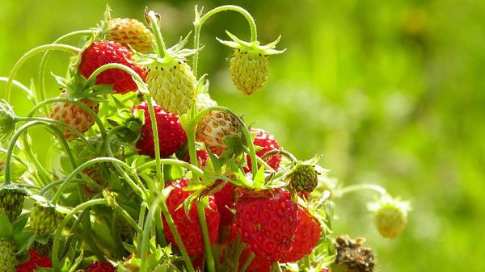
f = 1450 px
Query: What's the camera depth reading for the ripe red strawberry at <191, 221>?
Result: That's 33 cm.
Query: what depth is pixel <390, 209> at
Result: I'd estimate 40 cm.
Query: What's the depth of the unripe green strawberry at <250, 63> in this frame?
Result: 32 cm, roughly.
